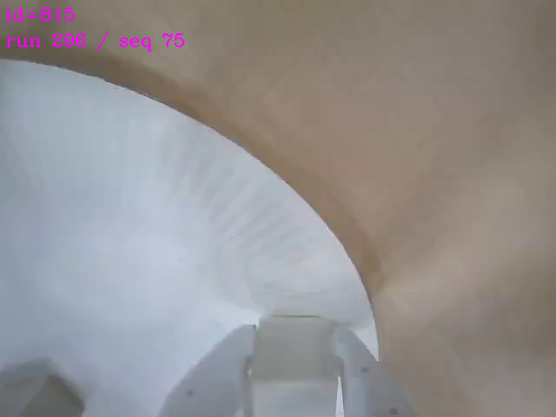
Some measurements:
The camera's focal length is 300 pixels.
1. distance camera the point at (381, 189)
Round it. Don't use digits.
Nine centimetres.
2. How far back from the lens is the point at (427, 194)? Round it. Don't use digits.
Nine centimetres.
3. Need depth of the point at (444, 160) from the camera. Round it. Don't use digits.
Eight centimetres.
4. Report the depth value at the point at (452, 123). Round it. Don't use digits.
Eight centimetres.
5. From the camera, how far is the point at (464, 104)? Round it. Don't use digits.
Eight centimetres.
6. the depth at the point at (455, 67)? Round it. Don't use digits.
Seven centimetres.
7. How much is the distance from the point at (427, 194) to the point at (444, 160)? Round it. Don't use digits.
One centimetre.
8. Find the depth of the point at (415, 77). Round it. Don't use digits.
Seven centimetres.
